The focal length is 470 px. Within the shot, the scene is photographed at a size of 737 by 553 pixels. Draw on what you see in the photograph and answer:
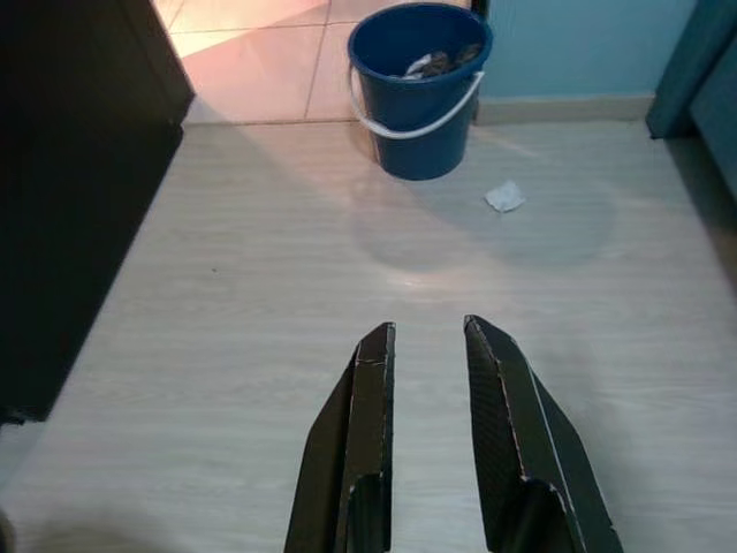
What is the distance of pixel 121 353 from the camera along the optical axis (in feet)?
2.879

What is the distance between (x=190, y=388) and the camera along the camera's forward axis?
2.728 ft

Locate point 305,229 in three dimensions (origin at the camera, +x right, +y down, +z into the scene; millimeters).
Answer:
(-146, -92, 1000)

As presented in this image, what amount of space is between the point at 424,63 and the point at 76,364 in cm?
91.8

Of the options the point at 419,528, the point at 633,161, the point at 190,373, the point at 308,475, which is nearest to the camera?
the point at 308,475

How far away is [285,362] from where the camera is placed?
839mm

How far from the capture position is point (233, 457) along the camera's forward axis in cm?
76.3

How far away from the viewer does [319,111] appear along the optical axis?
1228mm

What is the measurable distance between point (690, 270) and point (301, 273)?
739 mm

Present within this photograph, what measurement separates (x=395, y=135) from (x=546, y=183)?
0.350 m

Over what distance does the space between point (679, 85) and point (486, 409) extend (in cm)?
114.1

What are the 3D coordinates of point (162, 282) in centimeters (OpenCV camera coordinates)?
(-43.2, 2.0, 95.3)

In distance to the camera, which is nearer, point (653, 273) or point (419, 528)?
point (419, 528)

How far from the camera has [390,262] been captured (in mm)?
934

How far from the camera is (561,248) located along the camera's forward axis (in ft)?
3.008

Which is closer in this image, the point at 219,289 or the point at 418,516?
the point at 418,516

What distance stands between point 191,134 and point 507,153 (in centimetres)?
79.5

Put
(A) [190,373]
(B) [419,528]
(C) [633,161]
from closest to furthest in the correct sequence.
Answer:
(B) [419,528] → (A) [190,373] → (C) [633,161]

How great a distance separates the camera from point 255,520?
70.8 cm

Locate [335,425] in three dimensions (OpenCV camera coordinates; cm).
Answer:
(-0.6, 2.5, 7.8)

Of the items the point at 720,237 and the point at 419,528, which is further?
the point at 720,237

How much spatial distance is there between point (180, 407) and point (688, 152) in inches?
46.12

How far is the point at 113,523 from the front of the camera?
2.448ft
